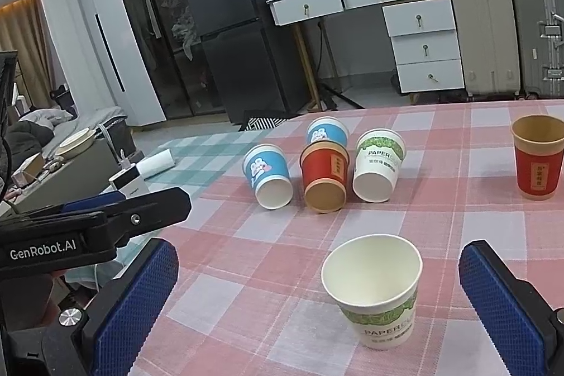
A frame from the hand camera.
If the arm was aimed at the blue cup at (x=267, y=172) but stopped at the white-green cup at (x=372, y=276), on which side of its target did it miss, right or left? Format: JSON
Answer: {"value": "right"}
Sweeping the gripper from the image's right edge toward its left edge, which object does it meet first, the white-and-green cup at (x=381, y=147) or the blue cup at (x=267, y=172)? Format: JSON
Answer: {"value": "the white-and-green cup"}
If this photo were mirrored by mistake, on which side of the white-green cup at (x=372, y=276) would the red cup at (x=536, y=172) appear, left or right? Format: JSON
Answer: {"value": "left"}
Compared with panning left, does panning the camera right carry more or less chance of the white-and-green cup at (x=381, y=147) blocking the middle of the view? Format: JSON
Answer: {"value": "more"}
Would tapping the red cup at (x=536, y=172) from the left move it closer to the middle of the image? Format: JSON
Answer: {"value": "no"}
